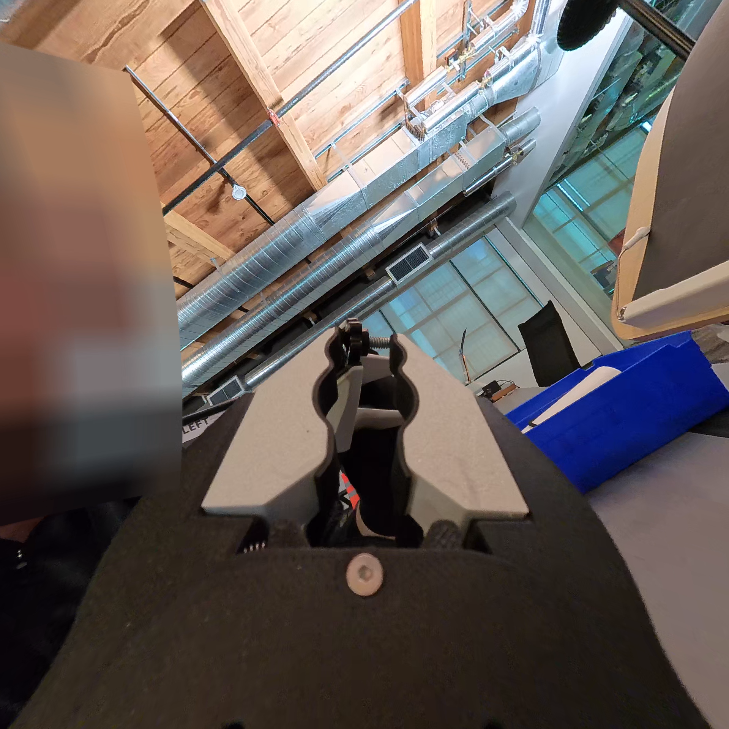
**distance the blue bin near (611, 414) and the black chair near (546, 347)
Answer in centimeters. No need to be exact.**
140

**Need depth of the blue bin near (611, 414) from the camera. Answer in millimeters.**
389

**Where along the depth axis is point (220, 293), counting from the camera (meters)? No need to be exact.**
3.06

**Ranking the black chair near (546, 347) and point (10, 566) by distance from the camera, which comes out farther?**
black chair near (546, 347)

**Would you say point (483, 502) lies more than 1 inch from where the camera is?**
yes

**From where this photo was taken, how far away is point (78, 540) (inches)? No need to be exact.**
11

